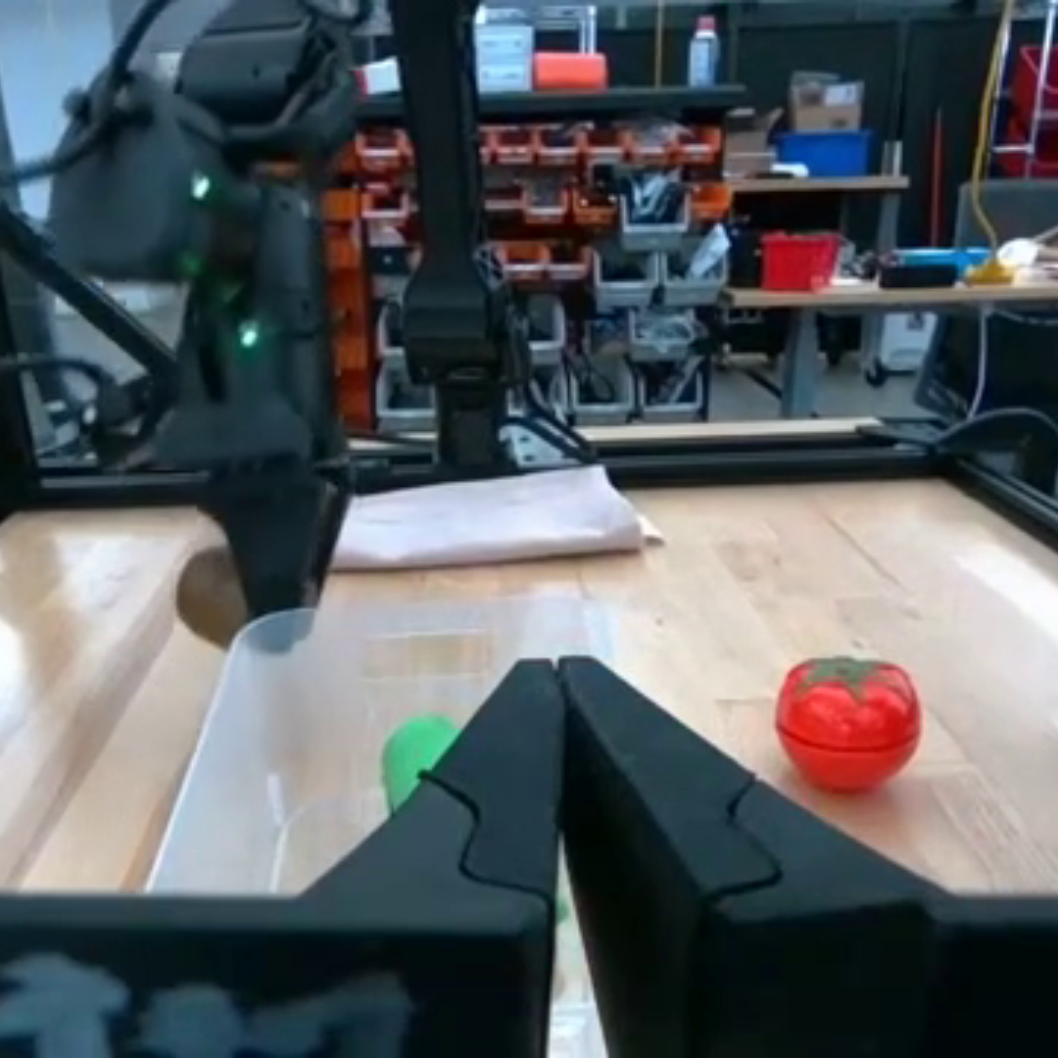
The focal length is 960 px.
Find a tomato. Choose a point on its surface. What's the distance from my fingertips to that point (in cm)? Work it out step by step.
Where the fingertips would meet: at (552, 694), depth ≈ 10.9 cm
Tomato: at (850, 700), depth ≈ 36.1 cm
Ahead = object depth − fingertip depth = 36.1 − 10.9 = 25.2 cm
Right of the fingertips ≈ 13.8 cm
Down from the fingertips ≈ 4.6 cm
Distance = √(ahead² + right² + down²) = √(25.2² + 13.8² + 4.6²) = 29.1 cm
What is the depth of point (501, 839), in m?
0.064
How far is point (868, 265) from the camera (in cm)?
213.1
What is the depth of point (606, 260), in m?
2.037
